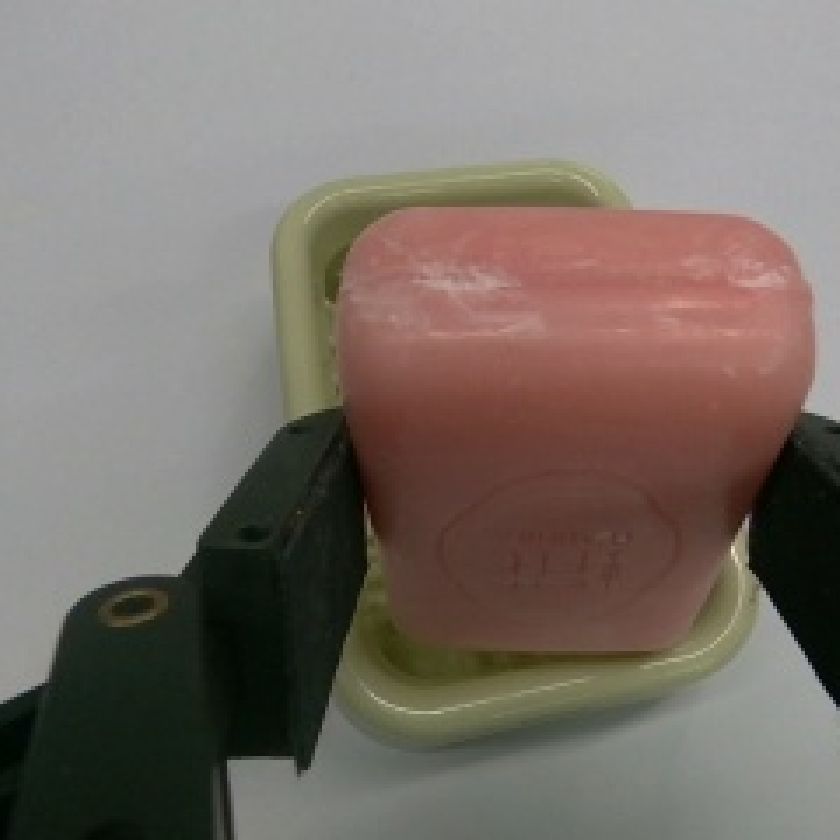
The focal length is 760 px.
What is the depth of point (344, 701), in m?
0.132
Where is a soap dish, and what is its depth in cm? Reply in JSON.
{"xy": [432, 694], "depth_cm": 13.1}
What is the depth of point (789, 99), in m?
0.242
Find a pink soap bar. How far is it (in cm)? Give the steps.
Location: (579, 341)
Endpoints: (351, 428), (789, 428)
Span in the image = 789 - 351 = 438 px
Actual span ≈ 4.8 cm
Distance from the camera = focal length * actual span / span in the image = 760 * 4.8 / 438 = 8.3 cm
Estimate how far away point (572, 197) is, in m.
0.183
